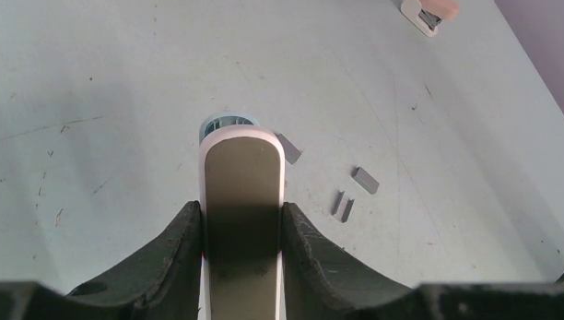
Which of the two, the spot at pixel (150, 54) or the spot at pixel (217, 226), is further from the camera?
spot at pixel (150, 54)

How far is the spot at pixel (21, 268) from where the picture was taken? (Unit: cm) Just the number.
21.4

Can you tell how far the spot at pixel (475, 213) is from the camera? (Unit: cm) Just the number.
46.0

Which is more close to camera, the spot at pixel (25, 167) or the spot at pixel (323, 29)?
spot at pixel (25, 167)

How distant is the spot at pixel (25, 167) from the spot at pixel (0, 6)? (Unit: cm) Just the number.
12.3

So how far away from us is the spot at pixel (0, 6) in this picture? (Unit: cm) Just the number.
26.3

